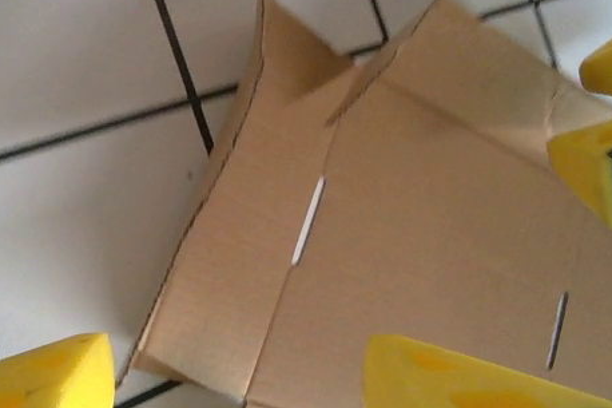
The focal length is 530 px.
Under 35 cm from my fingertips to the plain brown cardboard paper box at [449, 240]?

Yes.

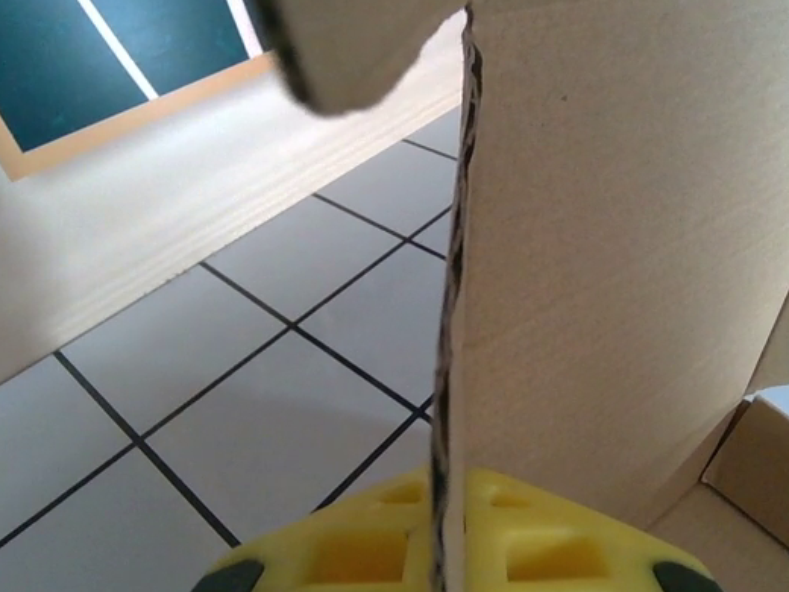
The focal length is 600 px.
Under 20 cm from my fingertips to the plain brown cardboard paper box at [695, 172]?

Yes.

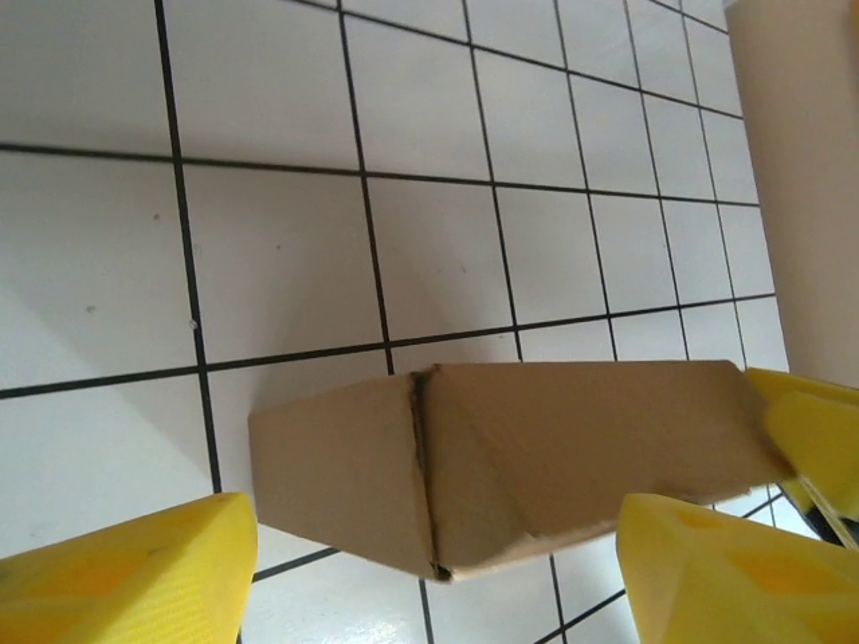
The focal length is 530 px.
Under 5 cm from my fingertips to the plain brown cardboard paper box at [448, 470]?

Yes.

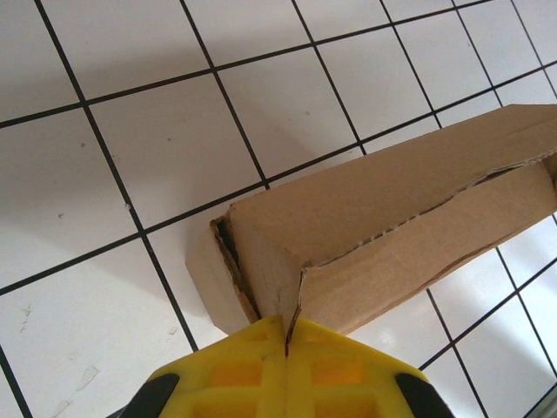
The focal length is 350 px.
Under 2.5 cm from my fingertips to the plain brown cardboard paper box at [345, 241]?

No.

